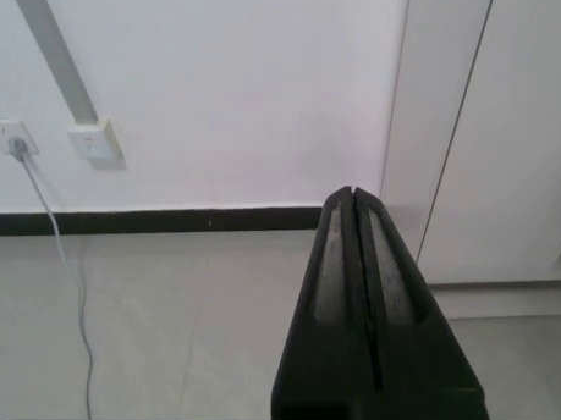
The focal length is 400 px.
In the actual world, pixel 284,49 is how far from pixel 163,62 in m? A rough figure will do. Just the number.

0.16

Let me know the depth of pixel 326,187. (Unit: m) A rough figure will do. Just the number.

0.68

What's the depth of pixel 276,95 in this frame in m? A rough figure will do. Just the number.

0.57

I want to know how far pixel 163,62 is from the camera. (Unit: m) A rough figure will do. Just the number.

0.54

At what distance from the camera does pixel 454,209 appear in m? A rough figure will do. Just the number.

0.43

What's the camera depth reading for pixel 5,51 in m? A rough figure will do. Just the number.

0.54

